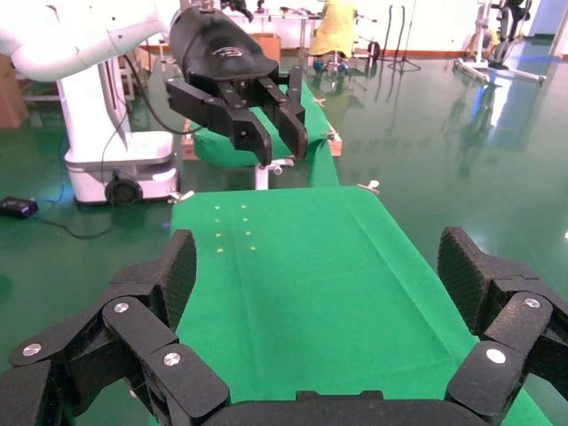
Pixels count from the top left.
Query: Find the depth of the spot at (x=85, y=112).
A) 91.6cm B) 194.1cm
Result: B) 194.1cm
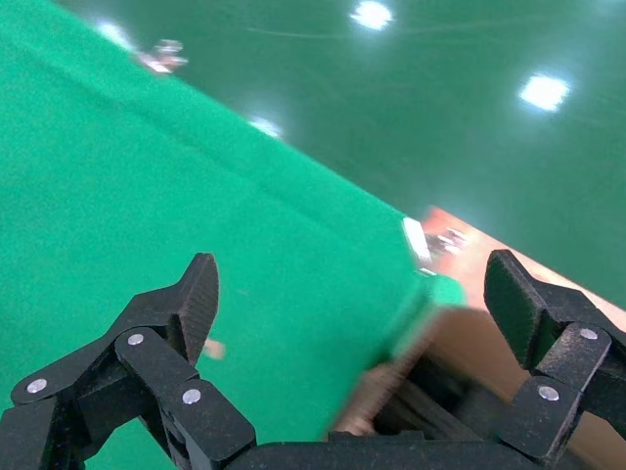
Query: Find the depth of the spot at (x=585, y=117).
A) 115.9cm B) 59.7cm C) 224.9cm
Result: B) 59.7cm
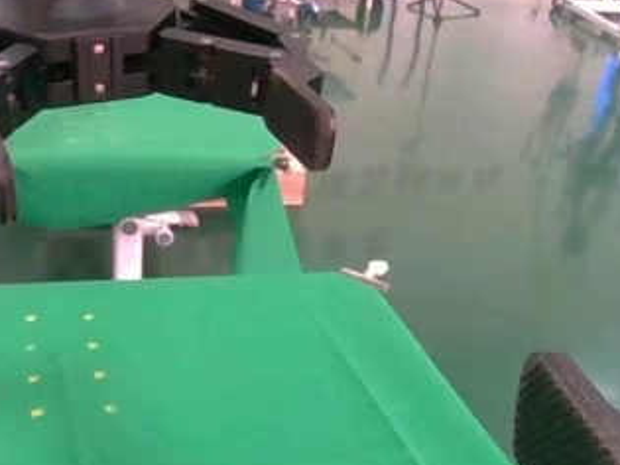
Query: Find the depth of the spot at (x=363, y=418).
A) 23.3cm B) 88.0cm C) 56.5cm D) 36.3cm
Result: B) 88.0cm
